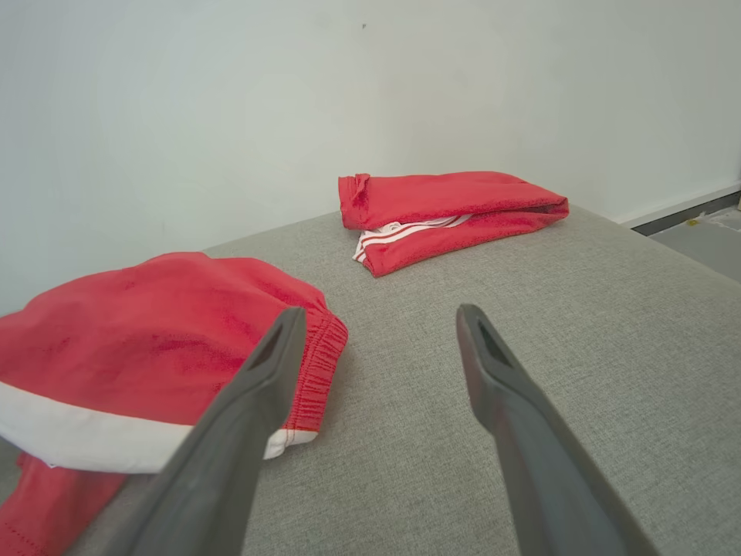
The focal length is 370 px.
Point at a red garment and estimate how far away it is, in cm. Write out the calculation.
Position in the image: (426, 215)
Edges: (350, 228), (548, 190)
Span in pixels = √((548 - 350)² + (228 - 190)²) = 202 px
Real span ≈ 19.5 cm
Distance = focal length × real span / span in pixels = 370 × 19.5 / 202 = 35.7 cm
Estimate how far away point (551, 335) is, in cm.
23.8
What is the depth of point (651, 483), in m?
0.16
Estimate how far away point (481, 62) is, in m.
0.59
